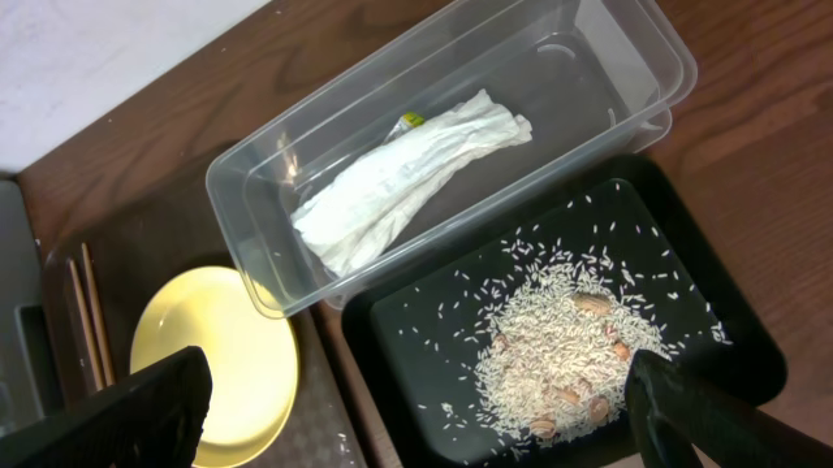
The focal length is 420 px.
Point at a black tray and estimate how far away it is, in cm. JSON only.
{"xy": [634, 200], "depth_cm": 33.2}
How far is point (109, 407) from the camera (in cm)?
6.9
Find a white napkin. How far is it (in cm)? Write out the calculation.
Pixel: (352, 220)
Endpoints: (312, 250), (501, 105)
Apparent size = √((501 − 312)² + (250 − 105)²) = 238 px
True size ≈ 19.5 cm
Distance from the camera = focal length × true size / apparent size = 420 × 19.5 / 238 = 34.4 cm
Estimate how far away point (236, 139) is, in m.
0.43
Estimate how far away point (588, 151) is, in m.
0.26
